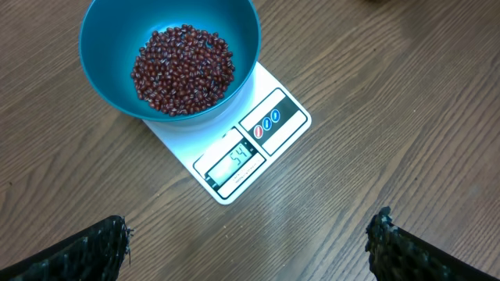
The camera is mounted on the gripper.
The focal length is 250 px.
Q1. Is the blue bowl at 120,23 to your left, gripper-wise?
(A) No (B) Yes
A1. B

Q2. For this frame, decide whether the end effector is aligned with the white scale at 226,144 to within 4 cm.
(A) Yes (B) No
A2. B

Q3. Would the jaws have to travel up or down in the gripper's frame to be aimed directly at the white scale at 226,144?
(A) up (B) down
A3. B

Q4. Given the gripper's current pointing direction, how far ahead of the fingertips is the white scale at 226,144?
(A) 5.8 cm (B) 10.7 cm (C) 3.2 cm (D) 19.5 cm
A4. D

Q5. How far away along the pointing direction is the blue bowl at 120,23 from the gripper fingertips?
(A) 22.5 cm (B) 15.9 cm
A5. A

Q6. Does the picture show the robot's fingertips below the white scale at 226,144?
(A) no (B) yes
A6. B

